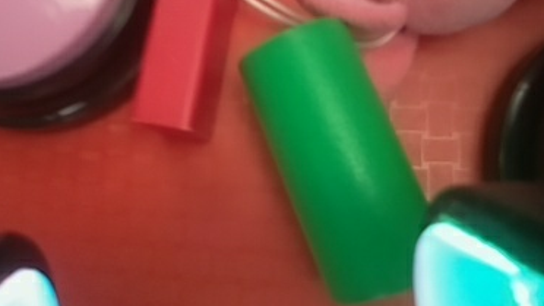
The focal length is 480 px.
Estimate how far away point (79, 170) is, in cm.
13.7
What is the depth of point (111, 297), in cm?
12.9
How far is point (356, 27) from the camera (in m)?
0.117
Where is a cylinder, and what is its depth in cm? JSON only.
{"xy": [334, 155], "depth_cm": 10.2}
